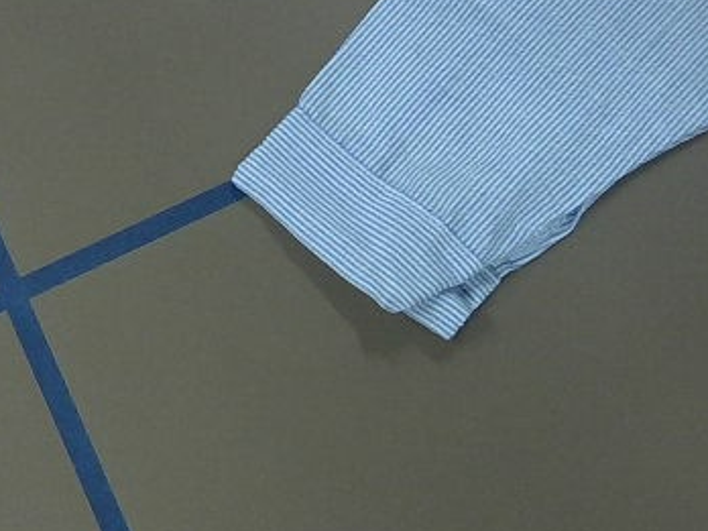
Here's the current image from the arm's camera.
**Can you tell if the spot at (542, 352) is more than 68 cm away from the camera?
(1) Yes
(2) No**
(2) No

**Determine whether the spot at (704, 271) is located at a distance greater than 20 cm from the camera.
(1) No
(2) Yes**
(2) Yes

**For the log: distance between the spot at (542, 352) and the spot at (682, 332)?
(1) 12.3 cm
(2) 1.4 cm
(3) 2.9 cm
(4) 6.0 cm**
(4) 6.0 cm

